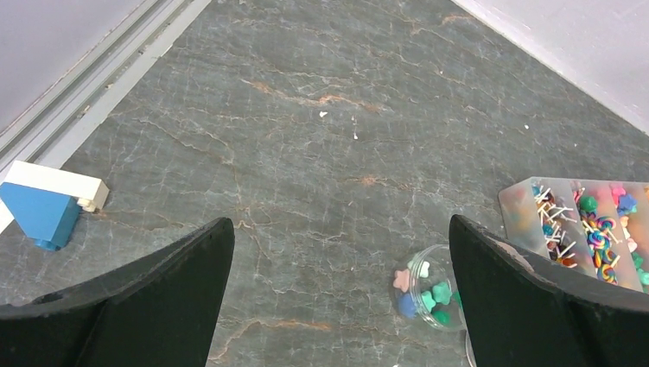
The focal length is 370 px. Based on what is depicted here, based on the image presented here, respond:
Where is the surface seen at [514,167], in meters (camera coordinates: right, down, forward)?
(0.270, -0.023, 0.514)

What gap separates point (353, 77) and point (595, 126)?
439 mm

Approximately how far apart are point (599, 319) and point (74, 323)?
8.8 cm

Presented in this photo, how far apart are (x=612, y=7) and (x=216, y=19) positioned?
0.568 metres

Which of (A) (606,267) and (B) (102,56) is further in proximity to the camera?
(A) (606,267)

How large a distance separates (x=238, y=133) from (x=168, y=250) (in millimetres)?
312

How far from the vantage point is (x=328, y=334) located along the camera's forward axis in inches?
14.50

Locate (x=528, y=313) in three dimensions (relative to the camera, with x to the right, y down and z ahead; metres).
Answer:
(0.047, 0.030, 0.083)

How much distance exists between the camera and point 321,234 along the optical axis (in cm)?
40.0

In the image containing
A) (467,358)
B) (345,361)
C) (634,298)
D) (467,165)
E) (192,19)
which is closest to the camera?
(634,298)

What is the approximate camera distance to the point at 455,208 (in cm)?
46.1

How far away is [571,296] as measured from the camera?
70 mm

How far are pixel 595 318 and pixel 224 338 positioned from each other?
0.332m

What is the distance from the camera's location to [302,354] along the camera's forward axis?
13.99 inches

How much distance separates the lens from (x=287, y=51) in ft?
1.522

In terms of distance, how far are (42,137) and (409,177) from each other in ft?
1.257

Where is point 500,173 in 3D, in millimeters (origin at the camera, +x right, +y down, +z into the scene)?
(244, -14, 503)

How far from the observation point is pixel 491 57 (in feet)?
1.889

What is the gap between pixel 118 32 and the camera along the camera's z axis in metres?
0.420

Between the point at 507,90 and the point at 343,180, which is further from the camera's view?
the point at 507,90

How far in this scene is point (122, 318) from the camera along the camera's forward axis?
7.8 cm

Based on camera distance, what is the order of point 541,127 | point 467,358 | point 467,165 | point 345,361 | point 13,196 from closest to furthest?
1. point 13,196
2. point 345,361
3. point 467,358
4. point 467,165
5. point 541,127

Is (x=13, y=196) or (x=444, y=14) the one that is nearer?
(x=13, y=196)
